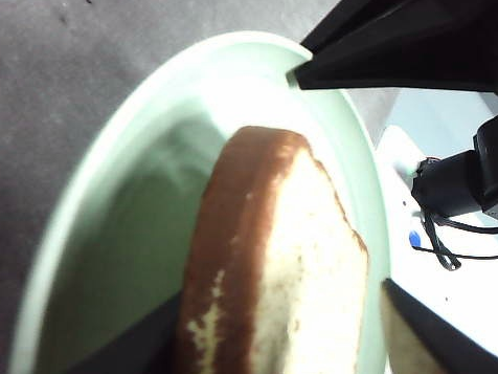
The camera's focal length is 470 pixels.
**in the picture, is the bread located at (274, 283) down or up relative to the plate located at (148, 210)?**
down

**Looking at this photo, which direction (right or left) should the gripper shift to line up with the plate located at (148, 210)?**
left

**left or right: which way does the bread located at (274, 283) go to reach the plate located at (148, 210)?**
left

**To be at the bread located at (274, 283), must the plate located at (148, 210) go farther from the camera or closer to it?**
closer

